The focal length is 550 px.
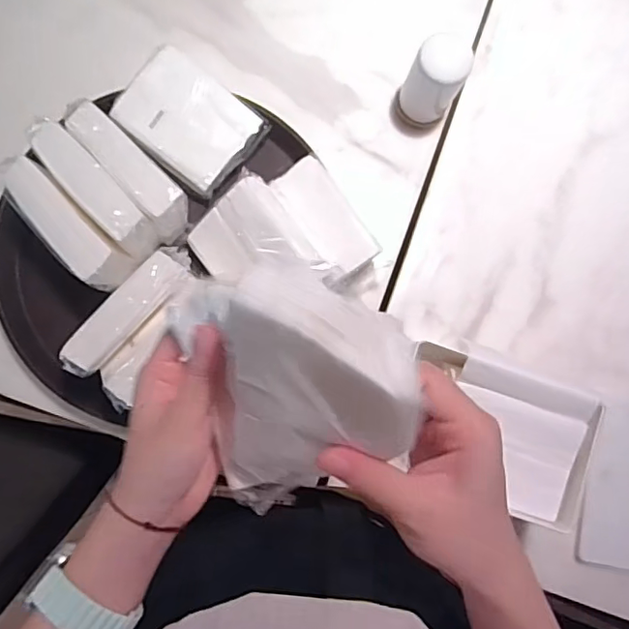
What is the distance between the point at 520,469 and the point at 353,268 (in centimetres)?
23.2

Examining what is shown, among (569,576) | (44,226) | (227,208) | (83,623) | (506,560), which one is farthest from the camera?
(569,576)

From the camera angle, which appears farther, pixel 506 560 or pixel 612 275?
pixel 612 275

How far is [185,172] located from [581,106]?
44.4 cm

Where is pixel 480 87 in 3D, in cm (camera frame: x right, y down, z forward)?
(18.5, -25.3, 60.4)

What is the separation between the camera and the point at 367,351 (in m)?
0.210

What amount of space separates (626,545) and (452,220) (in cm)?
37.7

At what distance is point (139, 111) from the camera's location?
1.711 feet

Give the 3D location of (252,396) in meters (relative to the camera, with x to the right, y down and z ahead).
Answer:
(-0.030, 0.039, 0.265)

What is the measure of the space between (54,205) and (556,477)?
490 millimetres

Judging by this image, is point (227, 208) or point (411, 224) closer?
point (227, 208)

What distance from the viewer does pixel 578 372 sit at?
0.571m

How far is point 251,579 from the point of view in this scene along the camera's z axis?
0.352 m

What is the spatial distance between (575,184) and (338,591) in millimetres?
486

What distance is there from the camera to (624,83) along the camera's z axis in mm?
614

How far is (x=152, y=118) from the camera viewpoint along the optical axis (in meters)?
0.524

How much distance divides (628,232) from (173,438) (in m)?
0.535

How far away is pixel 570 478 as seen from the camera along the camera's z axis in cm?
47.8

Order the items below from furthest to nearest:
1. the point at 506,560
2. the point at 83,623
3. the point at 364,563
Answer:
1. the point at 364,563
2. the point at 83,623
3. the point at 506,560

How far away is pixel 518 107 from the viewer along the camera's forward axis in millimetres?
603

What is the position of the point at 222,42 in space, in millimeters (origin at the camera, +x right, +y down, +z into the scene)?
(-102, -301, 594)

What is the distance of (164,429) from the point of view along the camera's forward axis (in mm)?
307

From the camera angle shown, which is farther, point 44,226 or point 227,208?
point 227,208
